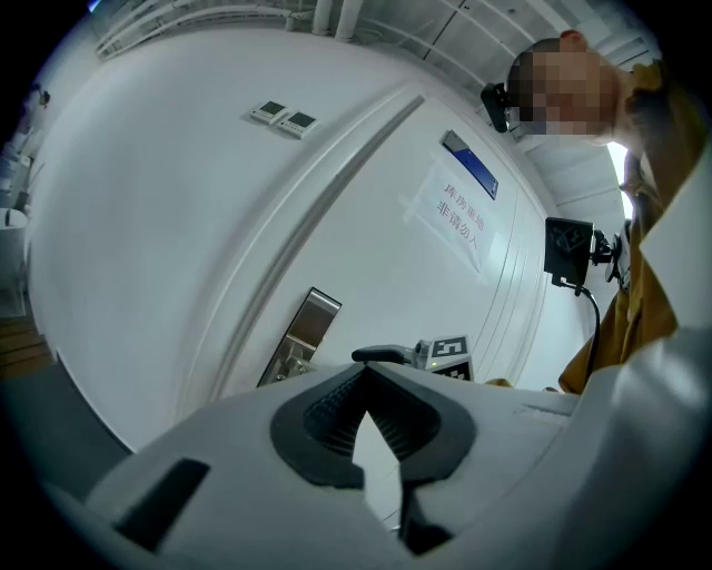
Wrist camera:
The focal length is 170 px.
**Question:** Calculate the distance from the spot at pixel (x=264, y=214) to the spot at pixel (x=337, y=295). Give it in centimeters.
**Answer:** 23.3

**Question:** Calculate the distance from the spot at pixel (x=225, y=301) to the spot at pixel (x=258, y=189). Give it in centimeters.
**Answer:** 25.2

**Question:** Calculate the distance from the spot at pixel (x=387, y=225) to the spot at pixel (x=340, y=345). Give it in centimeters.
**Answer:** 28.5

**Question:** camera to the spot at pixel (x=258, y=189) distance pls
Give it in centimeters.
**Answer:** 31.5

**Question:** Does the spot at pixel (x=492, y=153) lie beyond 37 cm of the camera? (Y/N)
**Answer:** Y

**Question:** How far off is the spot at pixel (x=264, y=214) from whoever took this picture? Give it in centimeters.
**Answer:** 31.4

